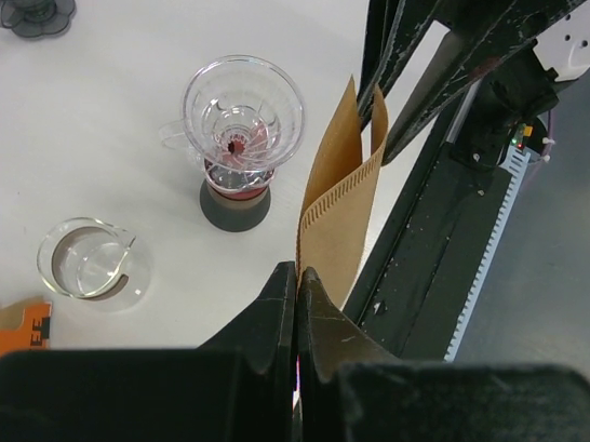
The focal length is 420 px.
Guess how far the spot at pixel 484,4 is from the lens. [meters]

The camera is 0.172 meters from the spot at pixel 484,4.

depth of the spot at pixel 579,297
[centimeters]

59.9 centimeters or so.

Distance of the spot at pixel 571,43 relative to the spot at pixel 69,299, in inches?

Best guess: 25.2 inches.

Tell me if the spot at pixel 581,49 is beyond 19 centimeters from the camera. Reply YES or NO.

YES

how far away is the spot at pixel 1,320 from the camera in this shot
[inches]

Looks like 16.6 inches.

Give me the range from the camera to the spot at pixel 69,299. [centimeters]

48.5 centimeters.

